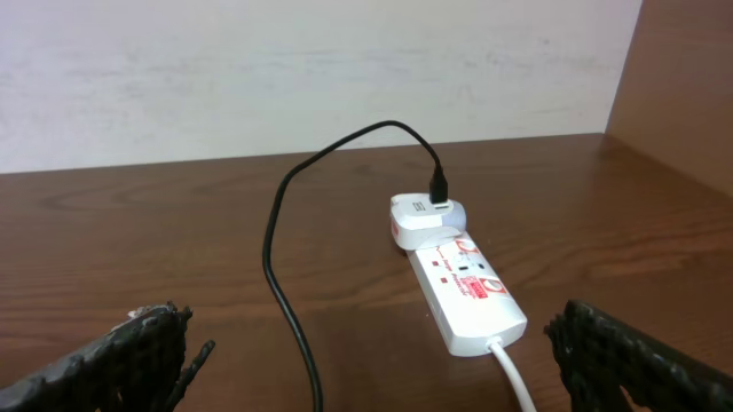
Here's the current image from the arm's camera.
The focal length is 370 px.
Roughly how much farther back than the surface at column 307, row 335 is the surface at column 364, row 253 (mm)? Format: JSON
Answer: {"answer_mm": 87}
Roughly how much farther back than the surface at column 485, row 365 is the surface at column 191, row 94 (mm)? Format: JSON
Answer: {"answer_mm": 272}
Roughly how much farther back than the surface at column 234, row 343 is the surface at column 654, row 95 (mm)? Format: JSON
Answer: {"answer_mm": 280}
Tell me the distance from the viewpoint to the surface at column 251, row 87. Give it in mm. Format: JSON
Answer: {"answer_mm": 554}
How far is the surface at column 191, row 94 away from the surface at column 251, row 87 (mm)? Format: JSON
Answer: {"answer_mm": 87}
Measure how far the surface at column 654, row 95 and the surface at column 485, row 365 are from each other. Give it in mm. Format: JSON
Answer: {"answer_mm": 554}
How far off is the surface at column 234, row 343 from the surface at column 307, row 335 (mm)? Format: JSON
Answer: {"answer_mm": 58}
